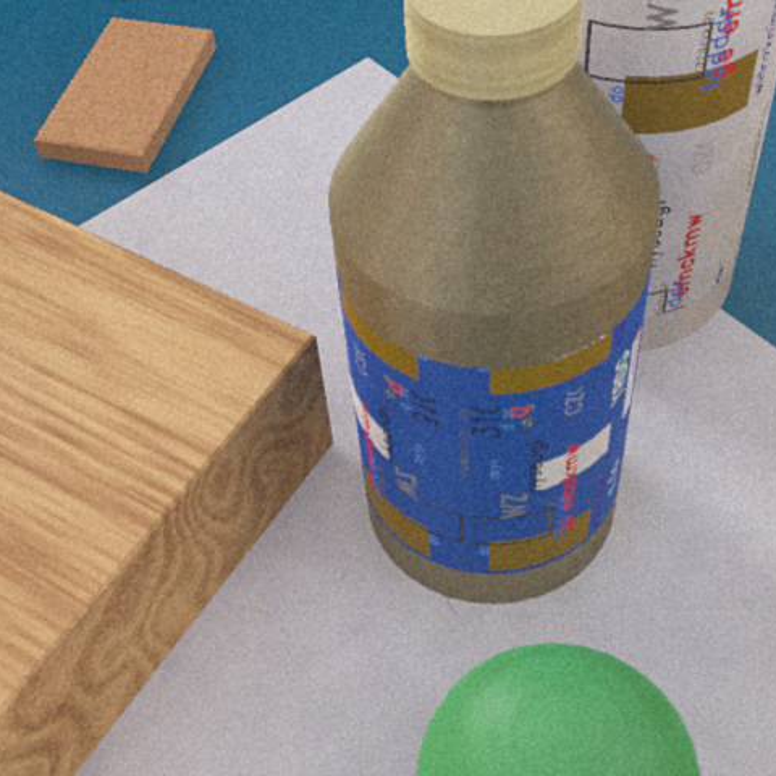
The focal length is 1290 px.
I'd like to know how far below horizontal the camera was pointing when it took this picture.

52 degrees

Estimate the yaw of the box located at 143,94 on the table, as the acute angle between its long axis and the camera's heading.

20 degrees

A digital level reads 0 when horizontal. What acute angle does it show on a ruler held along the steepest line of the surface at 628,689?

37 degrees

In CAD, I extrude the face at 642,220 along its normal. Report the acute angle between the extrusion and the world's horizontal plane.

32 degrees

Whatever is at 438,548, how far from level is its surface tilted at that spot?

90 degrees

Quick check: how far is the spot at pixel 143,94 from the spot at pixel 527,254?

24.2 cm

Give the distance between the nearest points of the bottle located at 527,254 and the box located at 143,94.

13.4 cm

